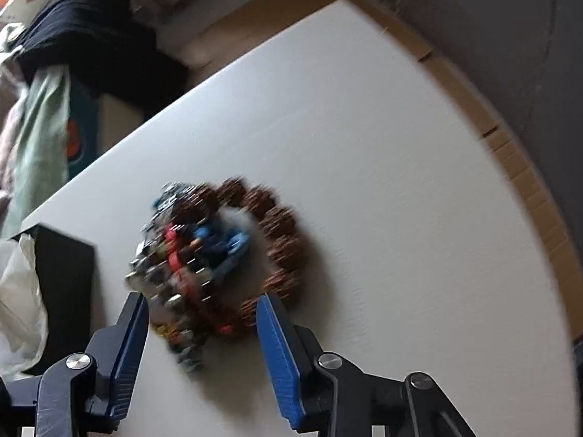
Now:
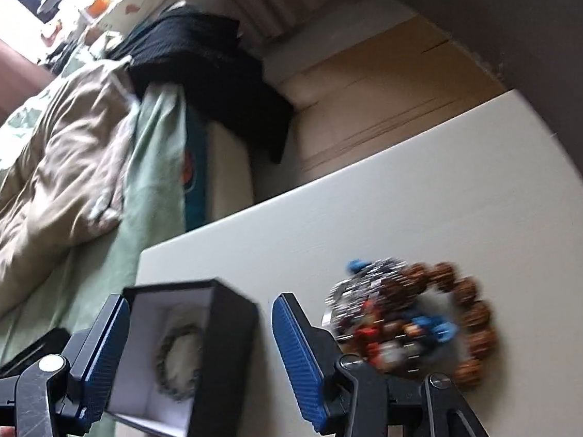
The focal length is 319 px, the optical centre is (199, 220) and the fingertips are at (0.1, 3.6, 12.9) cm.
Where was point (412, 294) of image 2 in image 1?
[206, 213]
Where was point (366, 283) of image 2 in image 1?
[165, 209]
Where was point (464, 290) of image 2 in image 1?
[250, 200]
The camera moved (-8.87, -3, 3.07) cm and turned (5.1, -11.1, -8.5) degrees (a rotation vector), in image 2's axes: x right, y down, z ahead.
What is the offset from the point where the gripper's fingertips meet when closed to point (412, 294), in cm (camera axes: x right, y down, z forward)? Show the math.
Same point in image 1: (206, 213)
Lens distortion: too large to triangulate
Depth by eye ~ 15.0 cm
Right of the camera ~ 12.3 cm
Down from the camera ~ 4.3 cm
Offset = (right, down, depth) - fingertips = (12.3, 4.3, 15.0) - (0.1, 3.6, 12.9) = (12.2, 0.7, 2.1) cm
Is that point where the fingertips would close? no
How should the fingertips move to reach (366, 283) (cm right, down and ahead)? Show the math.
Same point in image 1: (165, 209)
Lens distortion: too large to triangulate
Depth by eye ~ 17.6 cm
Right of the camera ~ 10.4 cm
Down from the camera ~ 3.9 cm
Offset = (right, down, depth) - fingertips = (10.4, 3.9, 17.6) - (0.1, 3.6, 12.9) = (10.3, 0.3, 4.7) cm
Is that point where the fingertips would close? no
